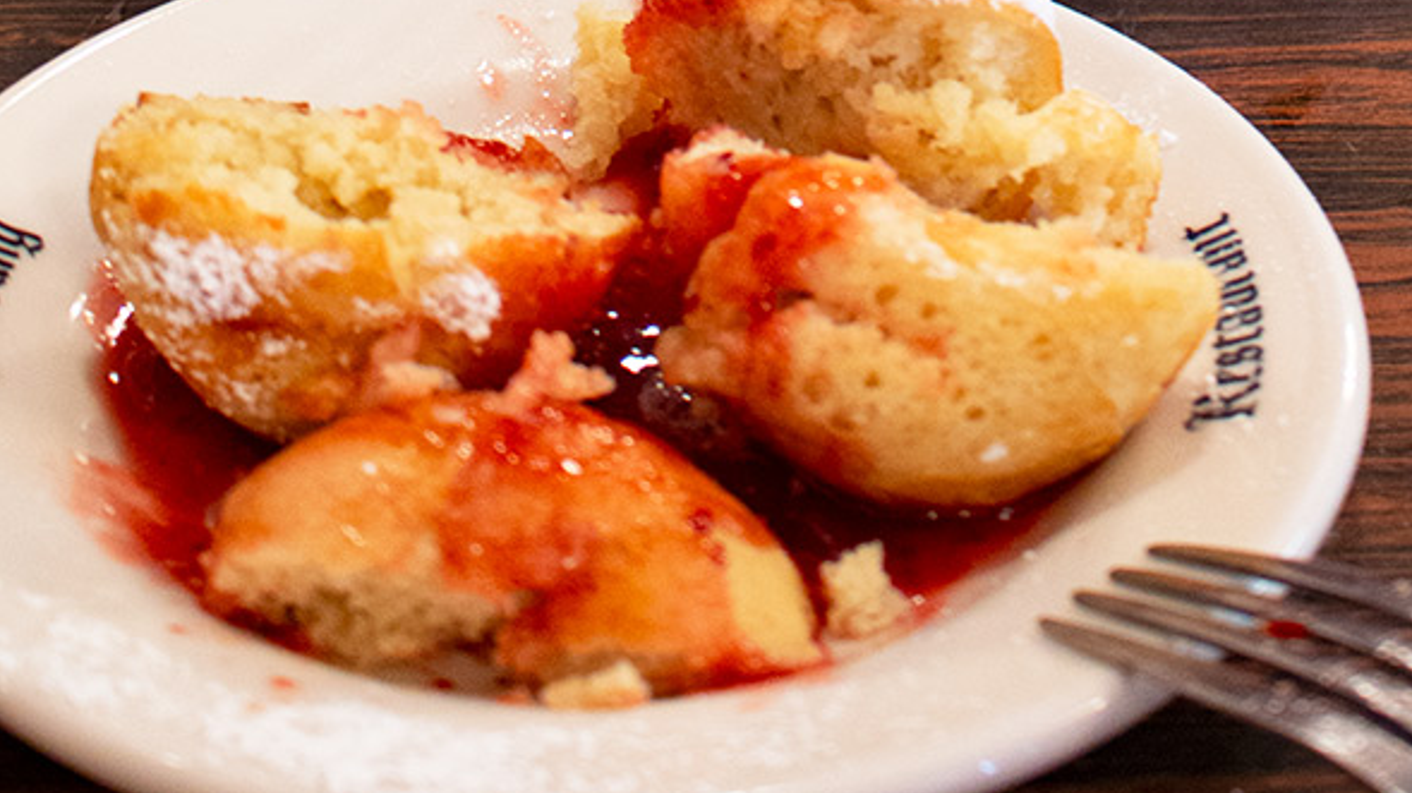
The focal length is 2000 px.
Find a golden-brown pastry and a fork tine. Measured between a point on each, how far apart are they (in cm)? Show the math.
Golden-brown pastry: at (514, 547), depth ≈ 20.6 cm
Fork tine: at (1386, 597), depth ≈ 19.2 cm
Gap in the image plane ≈ 8.6 cm
Depth gap = 20.6 − 19.2 = 1.4 cm
Total distance = √(gap in the image plane² + depth gap²) = √(8.6² + 1.4²) = 8.7 cm
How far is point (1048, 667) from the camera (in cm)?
19.3
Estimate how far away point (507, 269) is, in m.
0.227
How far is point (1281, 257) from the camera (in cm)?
24.2
